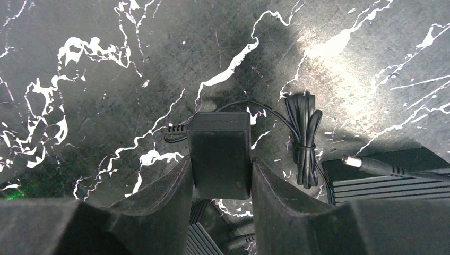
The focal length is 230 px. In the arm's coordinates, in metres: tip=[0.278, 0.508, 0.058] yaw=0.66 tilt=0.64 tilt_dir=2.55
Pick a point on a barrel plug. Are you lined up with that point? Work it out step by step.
Barrel plug: pixel (366, 164)
Where the gripper would land, going straight down: (213, 157)
Offset right in the picture ≈ 0.090 m
Offset up in the picture ≈ 0.004 m
Picture right, in the arm's axes = (cos(yaw), sin(yaw)) = (cos(0.66), sin(0.66)) = (0.790, 0.613)
Picture up, in the arm's axes = (-sin(yaw), cos(yaw)) = (-0.613, 0.790)
Move = offset right × picture right + offset up × picture up = 0.090 × (0.790, 0.613) + 0.004 × (-0.613, 0.790) = (0.069, 0.058) m
Target = tip + move = (0.278, 0.508) + (0.069, 0.058) = (0.347, 0.566) m
Distance to move = √(0.069² + 0.058²) = 0.090 m
Lined up (within 0.02 m)? 0.090 ≥ 0.02, so no
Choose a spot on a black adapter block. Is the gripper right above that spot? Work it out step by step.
Black adapter block: pixel (218, 139)
Where the gripper would land, going straight down: (213, 157)
Offset right in the picture ≈ 0.009 m
Offset up in the picture ≈ 0.020 m
Picture right, in the arm's axes = (cos(yaw), sin(yaw)) = (cos(0.66), sin(0.66)) = (0.790, 0.613)
Picture up, in the arm's axes = (-sin(yaw), cos(yaw)) = (-0.613, 0.790)
Move = offset right × picture right + offset up × picture up = 0.009 × (0.790, 0.613) + 0.020 × (-0.613, 0.790) = (-0.005, 0.021) m
Target = tip + move = (0.278, 0.508) + (-0.005, 0.021) = (0.273, 0.529) m
Distance to move = √((-0.005)² + 0.021²) = 0.022 m
Lined up (within 0.02 m)? 0.022 ≥ 0.02, so no
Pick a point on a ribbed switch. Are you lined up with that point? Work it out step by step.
Ribbed switch: pixel (393, 183)
Where the gripper would land, going straight down: (213, 157)
Offset right in the picture ≈ 0.110 m
Offset up in the picture ≈ -0.010 m
Picture right, in the arm's axes = (cos(yaw), sin(yaw)) = (cos(0.66), sin(0.66)) = (0.790, 0.613)
Picture up, in the arm's axes = (-sin(yaw), cos(yaw)) = (-0.613, 0.790)
Move = offset right × picture right + offset up × picture up = 0.110 × (0.790, 0.613) + (-0.010) × (-0.613, 0.790) = (0.093, 0.060) m
Target = tip + move = (0.278, 0.508) + (0.093, 0.060) = (0.371, 0.568) m
Distance to move = √(0.093² + 0.060²) = 0.111 m
Lined up (within 0.02 m)? 0.111 ≥ 0.02, so no
